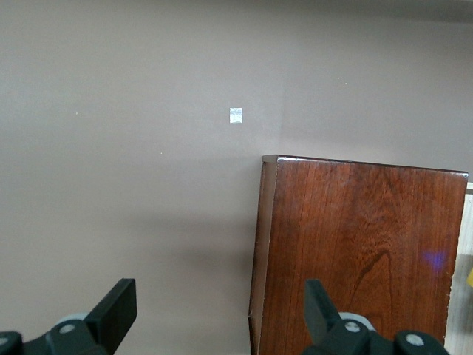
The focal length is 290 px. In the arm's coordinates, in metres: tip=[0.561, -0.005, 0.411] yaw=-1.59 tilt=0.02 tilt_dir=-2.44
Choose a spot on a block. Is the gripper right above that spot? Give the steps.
Block: at (372, 229)
Spot straight below the gripper: (231, 191)
Gap right in the image ≈ 0.189 m
Gap up in the image ≈ -0.026 m
Image right, in the arm's axes = (cos(yaw), sin(yaw)) = (cos(-1.59), sin(-1.59)) = (-0.019, -1.000)
Image up, in the arm's axes = (-sin(yaw), cos(yaw)) = (1.000, -0.019)
Move = gap right * image right + gap up * image up = 0.189 * (-0.019, -1.000) + (-0.026) * (1.000, -0.019) = (-0.030, -0.189) m
New position = tip + move = (0.561, -0.005) + (-0.030, -0.189) = (0.531, -0.194) m
Distance to move = sqrt((-0.030)^2 + (-0.189)^2) = 0.191 m
Lined up (within 0.02 m)? 0.191 >= 0.02, so no
